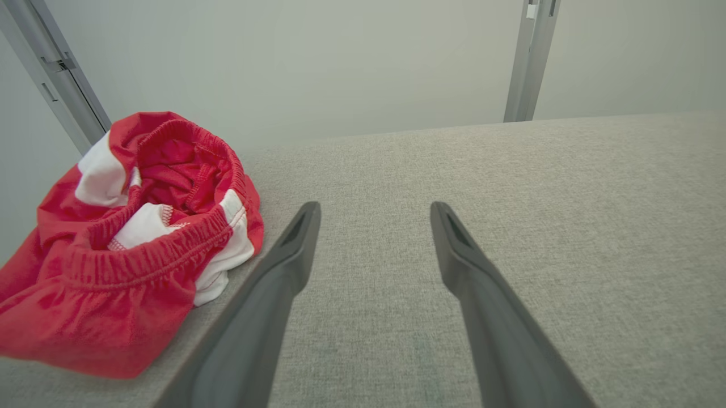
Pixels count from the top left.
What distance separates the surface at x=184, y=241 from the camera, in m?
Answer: 0.144 m
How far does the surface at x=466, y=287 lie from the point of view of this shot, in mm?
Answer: 78 mm
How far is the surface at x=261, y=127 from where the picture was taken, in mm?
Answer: 668 mm
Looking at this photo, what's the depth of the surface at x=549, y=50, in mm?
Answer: 580 mm
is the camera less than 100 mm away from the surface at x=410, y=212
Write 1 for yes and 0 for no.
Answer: 0
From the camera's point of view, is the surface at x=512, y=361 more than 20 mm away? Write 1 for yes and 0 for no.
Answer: 1
